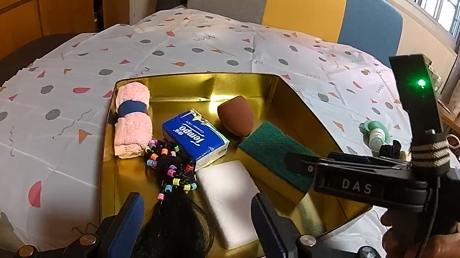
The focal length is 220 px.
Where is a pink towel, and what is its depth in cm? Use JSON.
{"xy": [132, 128], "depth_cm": 25.9}
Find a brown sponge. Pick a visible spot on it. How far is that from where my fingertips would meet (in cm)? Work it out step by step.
Where the fingertips would meet: pixel (196, 194), depth ≈ 13.1 cm
Brown sponge: pixel (235, 113), depth ≈ 29.1 cm
Forward = object depth − fingertip depth = 29.1 − 13.1 = 16.0 cm
Right of the fingertips ≈ 5.1 cm
Down from the fingertips ≈ -6.6 cm
Straight-line distance = √(forward² + right² + down²) = √(16.0² + 5.1² + (-6.6)²) = 18.0 cm
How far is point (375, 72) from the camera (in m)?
0.582
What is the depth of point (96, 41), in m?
0.556
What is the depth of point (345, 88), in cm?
51.9
